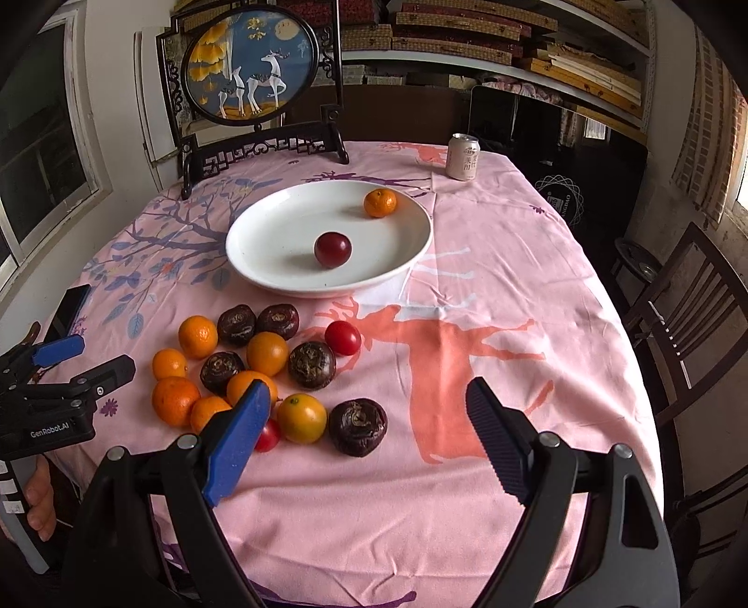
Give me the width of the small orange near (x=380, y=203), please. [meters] Roughly 0.047 meters.
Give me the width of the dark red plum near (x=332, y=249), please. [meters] Roughly 0.041 meters.
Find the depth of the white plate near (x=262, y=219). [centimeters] The camera is 37.5 centimeters from the white plate near (x=262, y=219).
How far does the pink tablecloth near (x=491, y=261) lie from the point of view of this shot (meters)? Looks like 0.331 meters.
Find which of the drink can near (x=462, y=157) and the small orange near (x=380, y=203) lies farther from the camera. The drink can, it's more distant.
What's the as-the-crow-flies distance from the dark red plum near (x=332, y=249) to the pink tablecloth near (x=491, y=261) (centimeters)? It comes to 19.3 centimeters.
